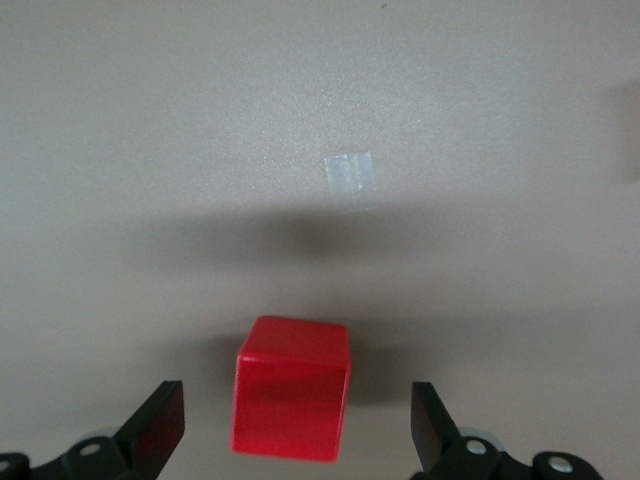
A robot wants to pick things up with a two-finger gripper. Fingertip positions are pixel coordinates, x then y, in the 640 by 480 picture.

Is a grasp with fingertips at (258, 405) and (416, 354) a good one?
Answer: No

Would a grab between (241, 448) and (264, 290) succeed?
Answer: Yes

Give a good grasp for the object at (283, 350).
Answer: [[223, 369], [362, 383]]

